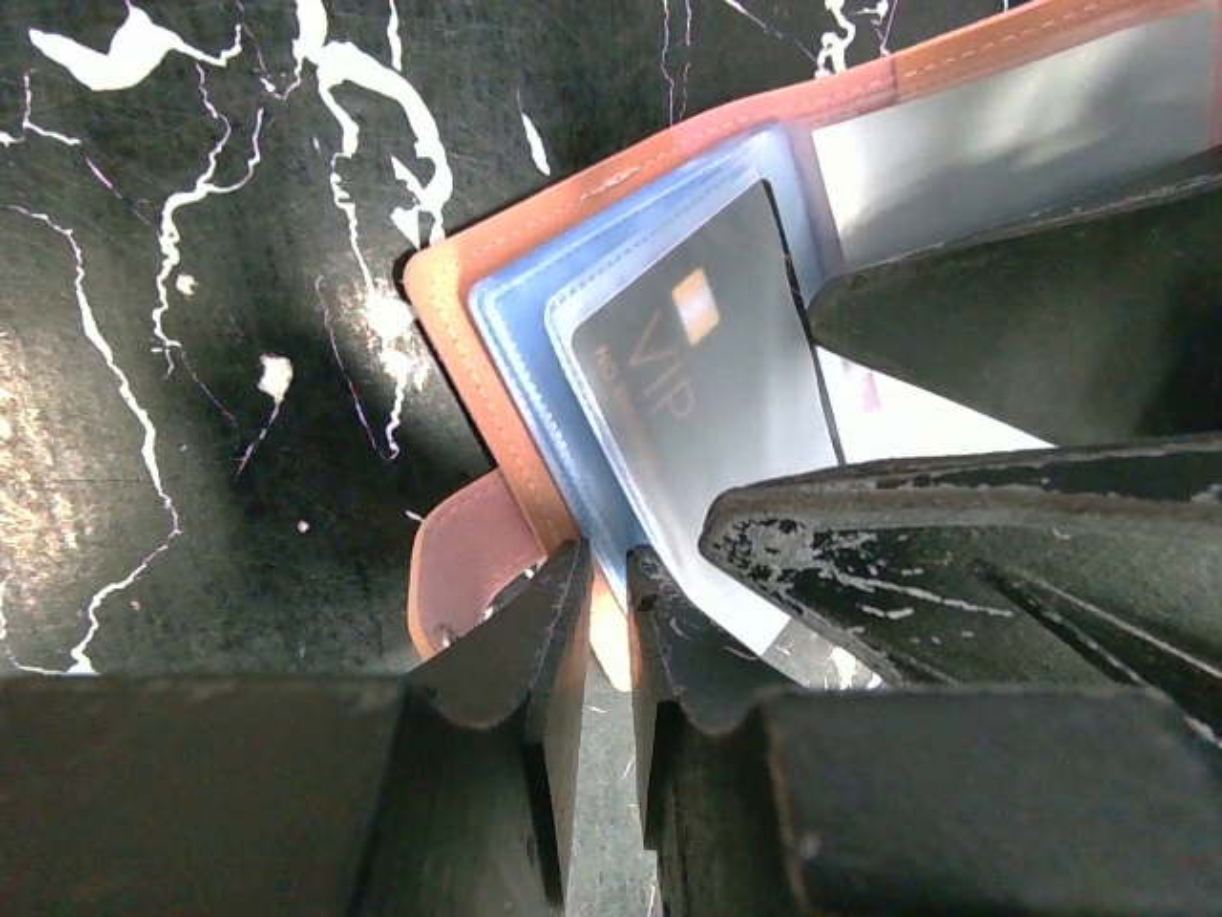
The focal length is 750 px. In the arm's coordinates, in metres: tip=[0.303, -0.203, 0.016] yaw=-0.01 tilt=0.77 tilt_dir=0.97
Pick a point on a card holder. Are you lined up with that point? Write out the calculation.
Card holder: at (1033, 33)
Where the gripper would land if it went straight down: (604, 562)
Error right in the picture ≈ 0.063 m
Error up in the picture ≈ 0.098 m
Picture right, in the arm's axes = (cos(yaw), sin(yaw)) = (cos(-0.01), sin(-0.01)) = (1.000, -0.010)
Picture up, in the arm's axes = (-sin(yaw), cos(yaw)) = (0.010, 1.000)
Move = error right × picture right + error up × picture up = 0.063 × (1.000, -0.010) + 0.098 × (0.010, 1.000) = (0.064, 0.097) m
New position = tip + move = (0.303, -0.203) + (0.064, 0.097) = (0.367, -0.106) m
Length of the move = √(0.064² + 0.097²) = 0.116 m
Lined up (within 0.02 m)? 0.116 ≥ 0.02, so no
